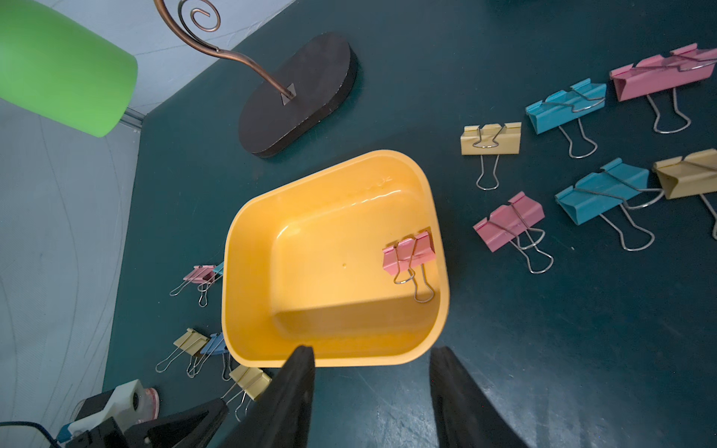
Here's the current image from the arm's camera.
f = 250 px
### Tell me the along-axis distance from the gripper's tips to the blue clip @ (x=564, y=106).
174mm

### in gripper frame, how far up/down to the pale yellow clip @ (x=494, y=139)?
up: 48mm

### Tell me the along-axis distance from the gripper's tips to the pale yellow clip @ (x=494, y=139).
168mm

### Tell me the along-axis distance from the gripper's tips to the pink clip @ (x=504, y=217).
141mm

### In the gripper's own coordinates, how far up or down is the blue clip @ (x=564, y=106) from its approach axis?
up: 72mm

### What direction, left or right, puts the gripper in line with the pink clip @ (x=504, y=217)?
right

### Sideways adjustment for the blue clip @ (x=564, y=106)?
right: 172mm

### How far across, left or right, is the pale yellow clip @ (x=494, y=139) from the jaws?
right: 114mm

